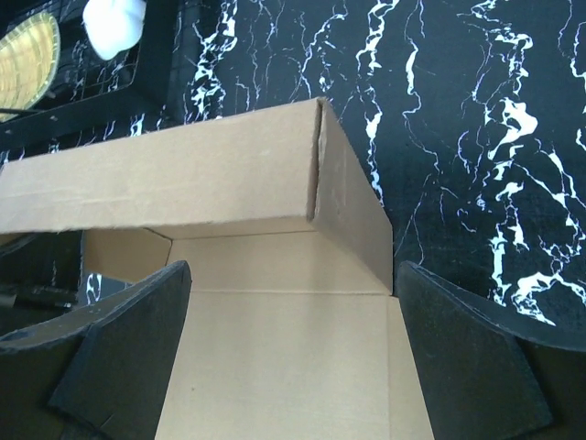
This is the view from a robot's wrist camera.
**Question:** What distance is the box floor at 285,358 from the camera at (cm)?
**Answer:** Roughly 33.0 cm.

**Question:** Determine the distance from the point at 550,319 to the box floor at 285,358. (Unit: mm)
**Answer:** My estimate is 217 mm.

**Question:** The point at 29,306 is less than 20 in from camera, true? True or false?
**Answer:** true

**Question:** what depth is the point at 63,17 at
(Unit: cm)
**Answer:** Maybe 59.6 cm.

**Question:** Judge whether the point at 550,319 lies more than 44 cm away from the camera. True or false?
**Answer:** false

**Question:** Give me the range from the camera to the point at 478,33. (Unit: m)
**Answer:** Approximately 0.337 m.

